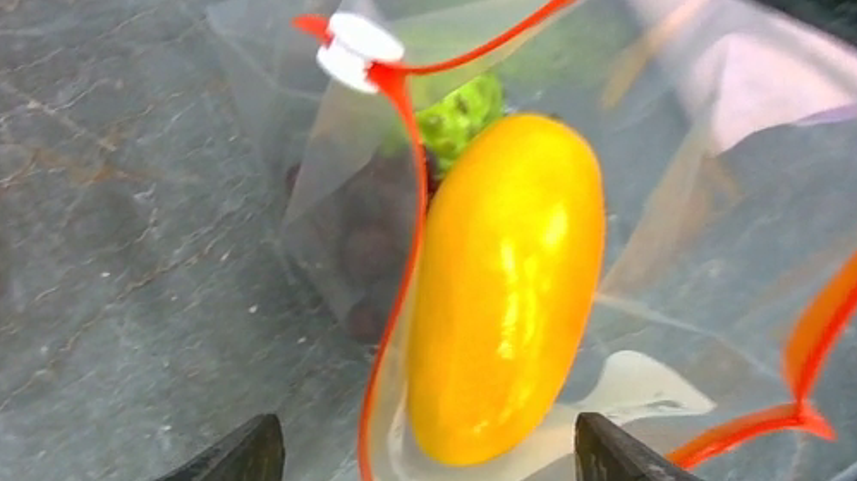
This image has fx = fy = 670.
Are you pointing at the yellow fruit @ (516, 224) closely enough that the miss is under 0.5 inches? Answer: no
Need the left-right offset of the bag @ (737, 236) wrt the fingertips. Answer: 7.8 inches to the right
